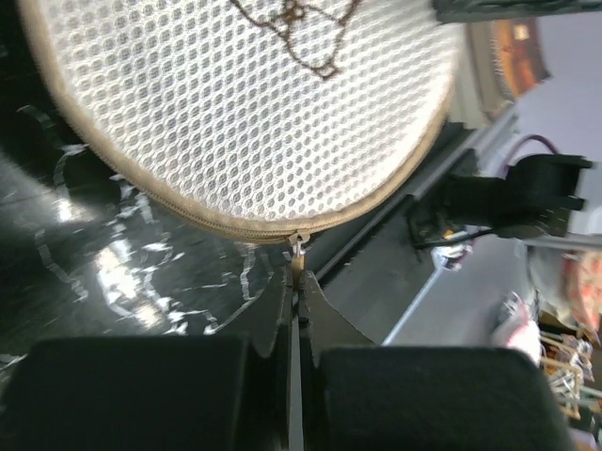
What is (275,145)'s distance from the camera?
137mm

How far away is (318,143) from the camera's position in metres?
0.141

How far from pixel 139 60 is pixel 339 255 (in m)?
0.274

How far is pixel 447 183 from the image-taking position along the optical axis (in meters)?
0.468

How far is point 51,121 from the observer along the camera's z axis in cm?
18.5

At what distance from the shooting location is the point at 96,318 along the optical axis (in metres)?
0.209

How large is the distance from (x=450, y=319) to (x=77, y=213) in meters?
0.504

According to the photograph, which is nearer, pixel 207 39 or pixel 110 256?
pixel 207 39

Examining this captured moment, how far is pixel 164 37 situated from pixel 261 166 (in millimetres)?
52

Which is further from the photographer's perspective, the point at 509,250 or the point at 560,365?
the point at 560,365

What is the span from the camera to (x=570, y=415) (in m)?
3.367

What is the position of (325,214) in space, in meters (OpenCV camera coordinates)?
(0.009, -0.006, 0.146)

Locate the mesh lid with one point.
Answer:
[245,103]

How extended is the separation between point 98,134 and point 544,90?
28.07 inches

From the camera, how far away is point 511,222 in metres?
0.399

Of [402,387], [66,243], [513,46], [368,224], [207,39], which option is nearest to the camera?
[402,387]

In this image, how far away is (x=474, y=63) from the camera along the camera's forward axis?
0.436 metres

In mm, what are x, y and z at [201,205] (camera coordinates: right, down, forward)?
(-36, -9, 132)
